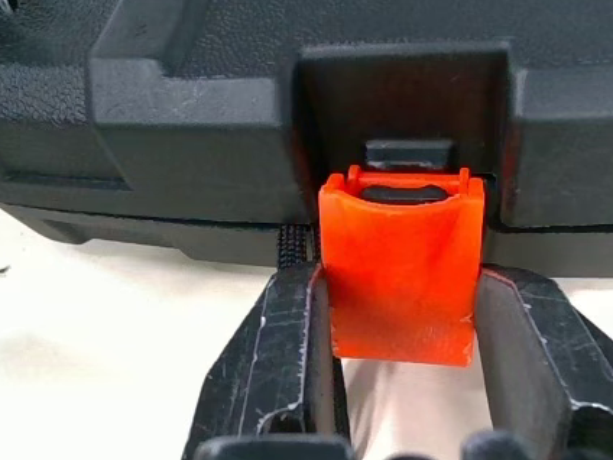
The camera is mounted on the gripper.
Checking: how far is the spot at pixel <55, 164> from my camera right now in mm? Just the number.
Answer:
117
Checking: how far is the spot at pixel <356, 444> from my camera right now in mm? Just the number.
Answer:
122
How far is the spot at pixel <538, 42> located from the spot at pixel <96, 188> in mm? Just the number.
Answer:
85
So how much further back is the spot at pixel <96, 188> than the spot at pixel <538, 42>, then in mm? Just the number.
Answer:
30
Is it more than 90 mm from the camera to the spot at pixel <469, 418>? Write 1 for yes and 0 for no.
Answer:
1
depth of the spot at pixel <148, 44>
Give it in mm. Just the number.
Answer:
104
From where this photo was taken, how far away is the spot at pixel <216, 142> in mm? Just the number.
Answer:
99
